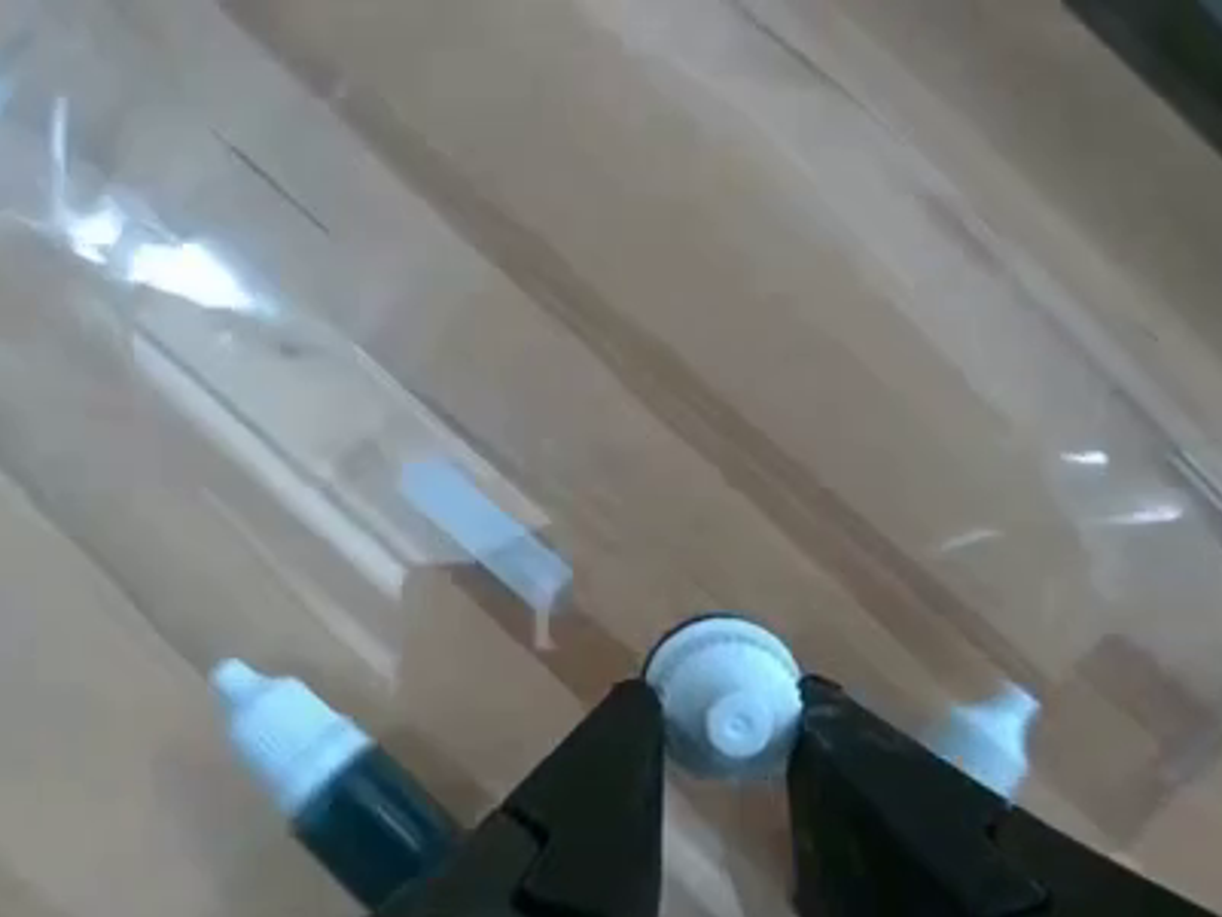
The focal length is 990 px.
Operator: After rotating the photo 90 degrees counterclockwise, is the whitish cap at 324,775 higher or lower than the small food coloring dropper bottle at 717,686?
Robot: lower
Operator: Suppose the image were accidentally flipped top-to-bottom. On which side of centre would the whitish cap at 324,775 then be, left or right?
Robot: left
